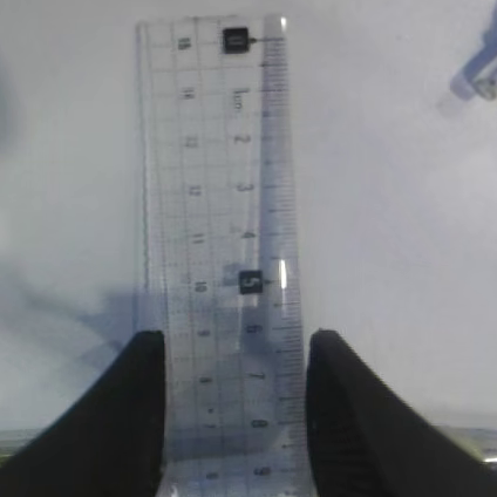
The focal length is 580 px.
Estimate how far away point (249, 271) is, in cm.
12.3
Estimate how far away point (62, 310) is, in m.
0.124
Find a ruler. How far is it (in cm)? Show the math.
Location: (223, 290)
Opposite edges: (145, 275), (297, 266)
Size in pixels = √((297 - 145)² + (275 - 266)²) = 152 px
True size ≈ 3.3 cm
Depth = focal length · true size / size in pixels = 580 · 3.3 / 152 = 12.6 cm
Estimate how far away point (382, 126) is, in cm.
12.2
